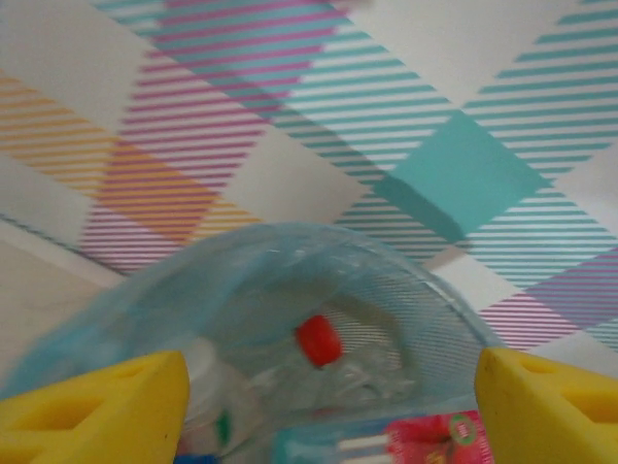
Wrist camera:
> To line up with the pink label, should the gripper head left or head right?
right
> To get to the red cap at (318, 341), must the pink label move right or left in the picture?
left
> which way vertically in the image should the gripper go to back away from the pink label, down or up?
up
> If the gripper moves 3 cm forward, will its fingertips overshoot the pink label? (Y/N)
N
